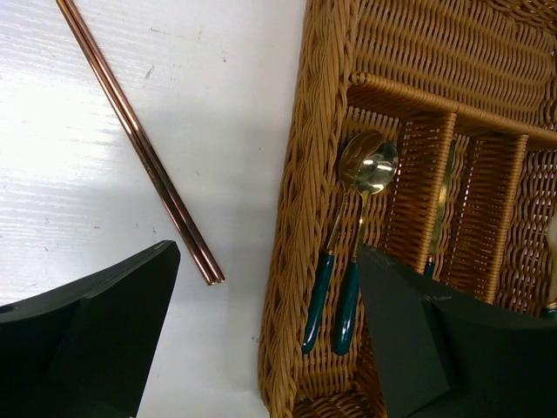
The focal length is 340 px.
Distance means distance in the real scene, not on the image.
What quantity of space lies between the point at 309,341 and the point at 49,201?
0.21m

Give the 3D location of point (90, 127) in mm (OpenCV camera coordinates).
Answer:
(-115, -52, 207)

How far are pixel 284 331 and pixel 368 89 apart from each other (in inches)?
6.40

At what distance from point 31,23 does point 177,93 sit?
0.08 metres

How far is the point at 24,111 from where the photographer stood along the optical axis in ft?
0.64

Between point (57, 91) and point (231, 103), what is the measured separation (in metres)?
0.10

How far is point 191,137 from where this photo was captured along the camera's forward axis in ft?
0.76

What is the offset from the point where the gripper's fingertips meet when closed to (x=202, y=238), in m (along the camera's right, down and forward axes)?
(-0.048, 0.002, 0.095)

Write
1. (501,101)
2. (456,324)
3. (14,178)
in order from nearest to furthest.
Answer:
(456,324), (14,178), (501,101)

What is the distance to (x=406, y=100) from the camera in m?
0.23

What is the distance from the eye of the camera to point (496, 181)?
291mm

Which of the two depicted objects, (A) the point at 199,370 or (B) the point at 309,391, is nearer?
(A) the point at 199,370

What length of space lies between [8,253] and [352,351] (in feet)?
0.90

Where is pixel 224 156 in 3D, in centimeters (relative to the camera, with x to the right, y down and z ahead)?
(-3.8, -3.9, 24.2)

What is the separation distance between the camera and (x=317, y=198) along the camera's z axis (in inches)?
8.11

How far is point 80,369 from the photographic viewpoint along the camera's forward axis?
7.9 centimetres

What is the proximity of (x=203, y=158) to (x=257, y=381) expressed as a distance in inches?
7.42

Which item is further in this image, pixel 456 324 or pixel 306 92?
pixel 306 92

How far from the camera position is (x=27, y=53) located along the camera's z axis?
0.19m

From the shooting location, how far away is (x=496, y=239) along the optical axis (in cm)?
28.7

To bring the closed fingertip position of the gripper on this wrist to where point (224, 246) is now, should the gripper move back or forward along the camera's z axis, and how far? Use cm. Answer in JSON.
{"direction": "forward", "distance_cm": 10.4}

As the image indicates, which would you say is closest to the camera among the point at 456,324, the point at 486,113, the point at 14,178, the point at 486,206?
the point at 456,324

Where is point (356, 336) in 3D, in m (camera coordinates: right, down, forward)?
(0.070, 0.112, 0.307)

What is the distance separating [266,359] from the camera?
26.4 cm

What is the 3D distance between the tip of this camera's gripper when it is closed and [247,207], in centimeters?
10.9

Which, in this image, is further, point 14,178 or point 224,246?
point 224,246

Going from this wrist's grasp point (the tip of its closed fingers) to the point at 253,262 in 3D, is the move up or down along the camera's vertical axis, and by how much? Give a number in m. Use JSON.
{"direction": "down", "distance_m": 0.022}
